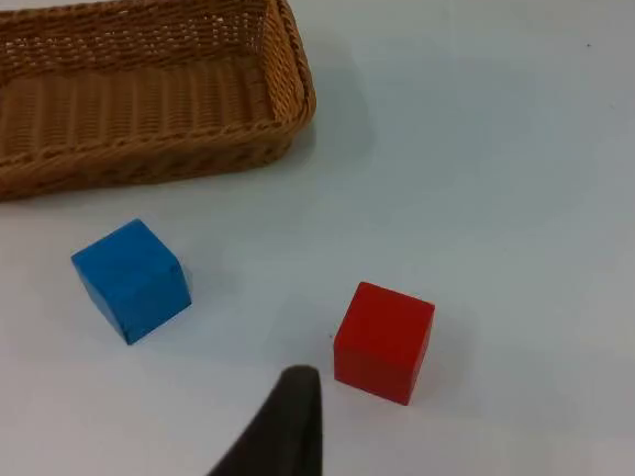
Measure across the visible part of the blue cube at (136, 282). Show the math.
Actual size ≈ 6.9 cm
Opposite edges: (105, 235), (164, 323)
Apparent size = √((164 - 105)² + (323 - 235)²) = 106 px
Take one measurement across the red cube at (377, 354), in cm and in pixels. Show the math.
Actual size ≈ 6.7 cm
Opposite edges: (365, 391), (398, 292)
Apparent size = √((398 - 365)² + (391 - 292)²) = 104 px
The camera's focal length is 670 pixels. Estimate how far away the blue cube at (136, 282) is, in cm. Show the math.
Depth = focal length × actual size / apparent size = 670 × 6.9 / 106 = 43.6 cm
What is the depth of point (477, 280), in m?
0.472
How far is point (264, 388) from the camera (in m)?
0.420
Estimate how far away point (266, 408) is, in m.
0.096
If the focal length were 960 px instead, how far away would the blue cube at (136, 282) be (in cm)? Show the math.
Depth = focal length × actual size / apparent size = 960 × 6.9 / 106 = 62.5 cm
